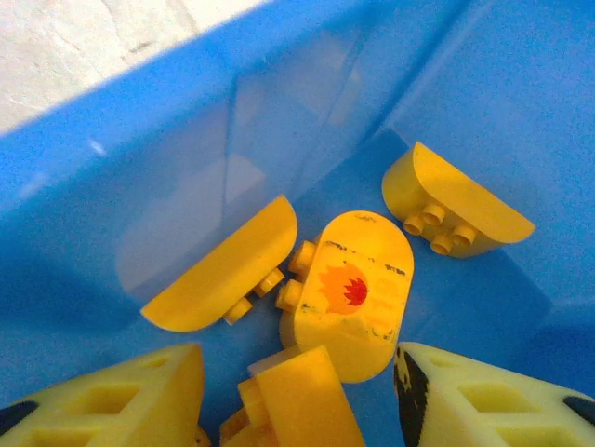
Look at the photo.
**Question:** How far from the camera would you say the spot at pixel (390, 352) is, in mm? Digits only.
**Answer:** 128

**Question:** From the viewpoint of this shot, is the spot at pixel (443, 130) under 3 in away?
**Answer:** No

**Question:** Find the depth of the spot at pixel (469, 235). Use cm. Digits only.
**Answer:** 15.5

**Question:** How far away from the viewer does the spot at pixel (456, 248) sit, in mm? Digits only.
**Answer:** 170

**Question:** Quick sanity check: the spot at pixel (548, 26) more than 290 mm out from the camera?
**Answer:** No

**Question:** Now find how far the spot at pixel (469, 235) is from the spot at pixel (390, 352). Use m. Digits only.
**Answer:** 0.064

